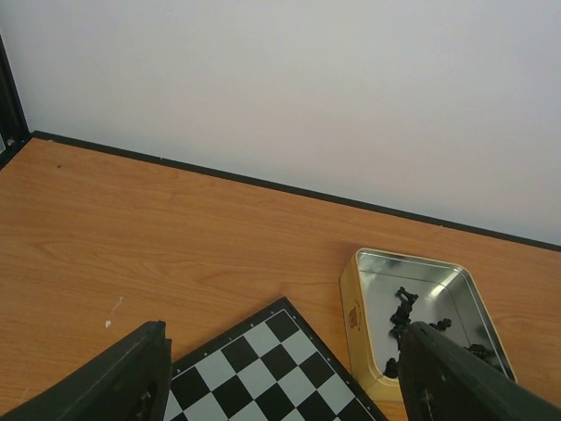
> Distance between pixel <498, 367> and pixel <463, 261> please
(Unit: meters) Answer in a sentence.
Pixel <463, 261> lies at a distance from pixel <498, 367> of about 0.216 m.
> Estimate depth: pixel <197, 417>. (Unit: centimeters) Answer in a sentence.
The depth of pixel <197, 417> is 34.4 cm.
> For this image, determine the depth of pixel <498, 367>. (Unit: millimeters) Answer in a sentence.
Measured from the camera, pixel <498, 367> is 442 mm away.
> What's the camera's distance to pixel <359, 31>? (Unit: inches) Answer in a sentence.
The camera is separated from pixel <359, 31> by 18.9 in.
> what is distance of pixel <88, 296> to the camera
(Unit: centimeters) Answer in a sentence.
Pixel <88, 296> lies at roughly 41.8 cm from the camera.
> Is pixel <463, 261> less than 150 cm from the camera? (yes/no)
Yes.
